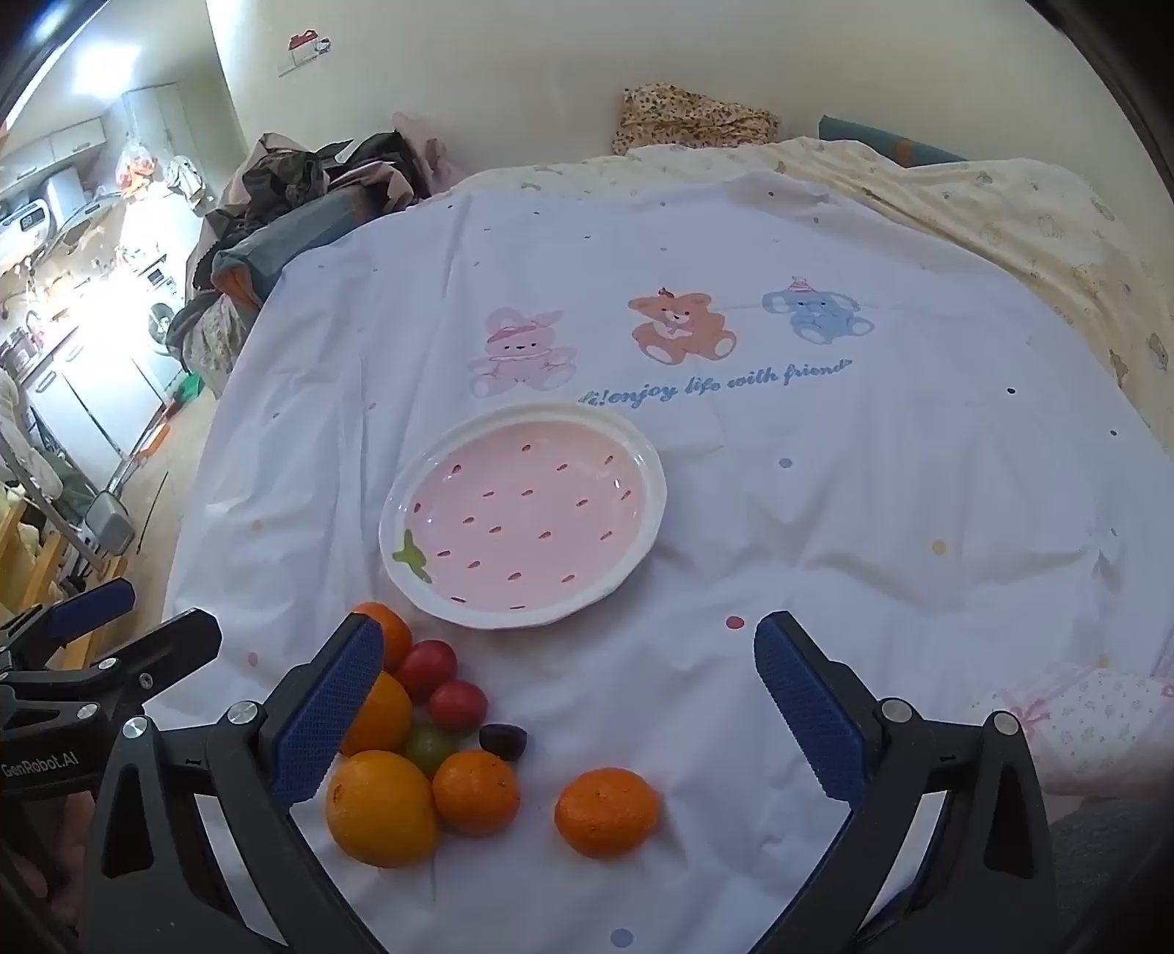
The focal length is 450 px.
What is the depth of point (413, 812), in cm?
15.4
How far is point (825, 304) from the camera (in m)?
0.425
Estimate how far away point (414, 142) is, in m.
1.036
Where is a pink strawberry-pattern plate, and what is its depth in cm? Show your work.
Location: (532, 508)
Opposite edges: (388, 573), (658, 457)
Size in pixels = √((658 − 388)² + (573 − 457)²) = 294 px
Physical size ≈ 19.7 cm
Depth = focal length × physical size ÷ size in pixels = 450 × 19.7 ÷ 294 = 30.2 cm
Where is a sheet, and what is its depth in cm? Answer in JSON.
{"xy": [899, 455], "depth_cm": 28.0}
